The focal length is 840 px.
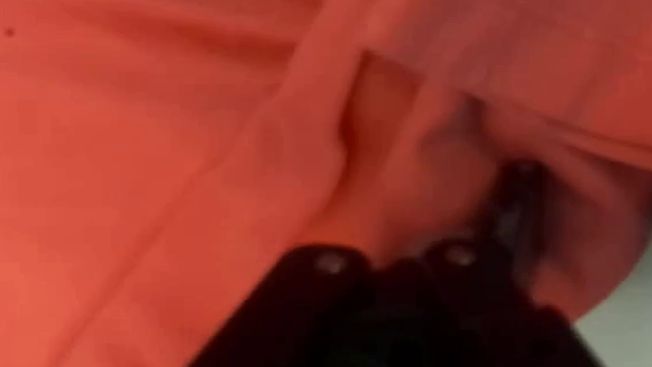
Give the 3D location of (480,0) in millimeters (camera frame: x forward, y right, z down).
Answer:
(139, 26, -31)

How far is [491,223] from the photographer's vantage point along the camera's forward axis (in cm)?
14.5

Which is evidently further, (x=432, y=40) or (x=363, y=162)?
(x=363, y=162)

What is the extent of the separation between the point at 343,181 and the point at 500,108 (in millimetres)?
36

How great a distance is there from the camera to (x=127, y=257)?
0.596 ft

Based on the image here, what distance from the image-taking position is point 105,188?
18.2 centimetres

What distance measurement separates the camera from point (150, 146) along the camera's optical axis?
0.588ft

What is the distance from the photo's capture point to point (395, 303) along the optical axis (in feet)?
0.376

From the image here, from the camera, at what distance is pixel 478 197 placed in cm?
15.5

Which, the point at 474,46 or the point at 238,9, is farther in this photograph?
the point at 238,9

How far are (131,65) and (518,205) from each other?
0.085 metres

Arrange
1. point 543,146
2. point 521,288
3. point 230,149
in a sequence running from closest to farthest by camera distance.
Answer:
point 521,288 → point 543,146 → point 230,149

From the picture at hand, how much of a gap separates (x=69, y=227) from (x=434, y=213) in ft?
0.257

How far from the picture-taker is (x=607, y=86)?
142 mm

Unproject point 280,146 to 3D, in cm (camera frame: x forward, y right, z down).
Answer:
(16.7, -0.9, -0.7)

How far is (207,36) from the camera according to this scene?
17.3 centimetres

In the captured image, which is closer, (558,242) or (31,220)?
(558,242)

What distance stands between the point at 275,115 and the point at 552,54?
0.183ft

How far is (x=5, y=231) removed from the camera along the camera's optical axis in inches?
7.38

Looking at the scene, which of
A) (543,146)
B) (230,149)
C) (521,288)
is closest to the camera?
(521,288)

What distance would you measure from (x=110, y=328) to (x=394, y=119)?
0.072 meters

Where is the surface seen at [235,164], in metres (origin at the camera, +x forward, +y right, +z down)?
(0.171, -0.018, -0.004)

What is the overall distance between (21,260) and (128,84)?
43 millimetres
